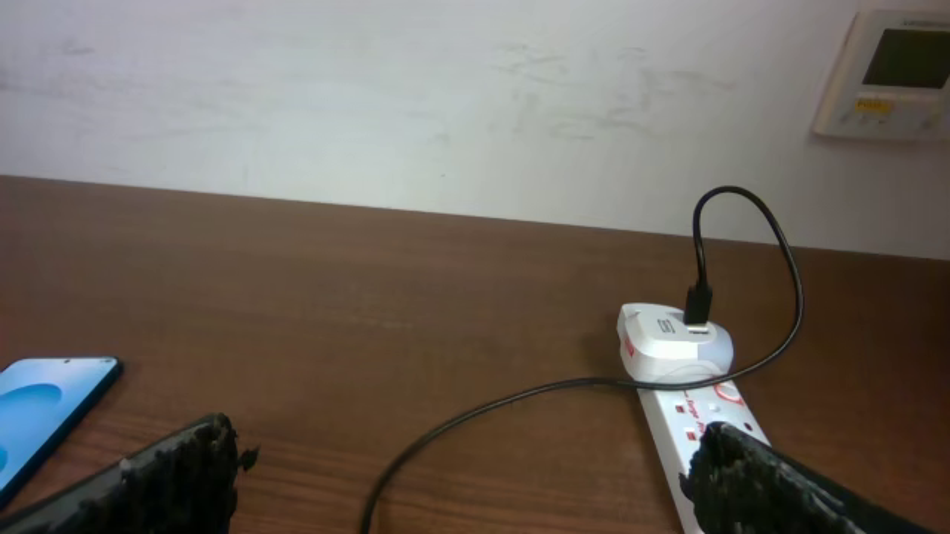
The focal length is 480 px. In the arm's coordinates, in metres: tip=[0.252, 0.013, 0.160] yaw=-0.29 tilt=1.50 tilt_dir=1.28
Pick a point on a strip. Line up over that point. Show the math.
Strip: pixel (682, 427)
Where the gripper would land: below the image
Offset right in the image ≈ 0.137 m
Offset up in the image ≈ 0.148 m
Image right, in the arm's axes = (cos(yaw), sin(yaw)) = (cos(-0.29), sin(-0.29)) = (0.958, -0.286)
Image up, in the arm's axes = (-sin(yaw), cos(yaw)) = (0.286, 0.958)
Move = offset right × image right + offset up × image up = 0.137 × (0.958, -0.286) + 0.148 × (0.286, 0.958) = (0.174, 0.103) m
Target = tip + move = (0.252, 0.013) + (0.174, 0.103) = (0.426, 0.116) m
Length of the move = √(0.174² + 0.103²) = 0.202 m
Already lined up (within 0.02 m)? 0.202 ≥ 0.02, so no
